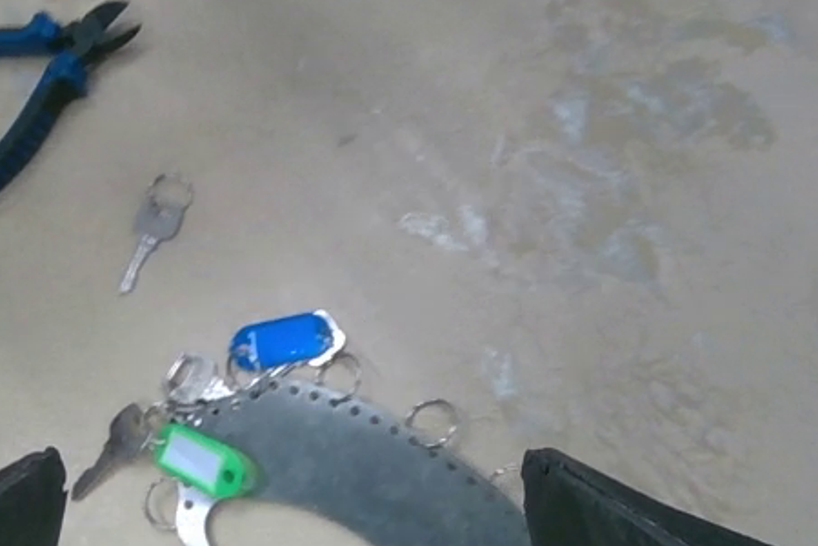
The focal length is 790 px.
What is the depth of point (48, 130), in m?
0.43
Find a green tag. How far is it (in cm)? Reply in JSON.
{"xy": [200, 461], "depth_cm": 34.4}
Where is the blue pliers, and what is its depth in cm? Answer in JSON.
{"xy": [77, 42], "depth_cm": 42.9}
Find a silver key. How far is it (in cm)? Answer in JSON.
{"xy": [168, 197], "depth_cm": 40.6}
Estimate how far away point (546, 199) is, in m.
0.37
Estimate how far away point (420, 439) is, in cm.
34.2
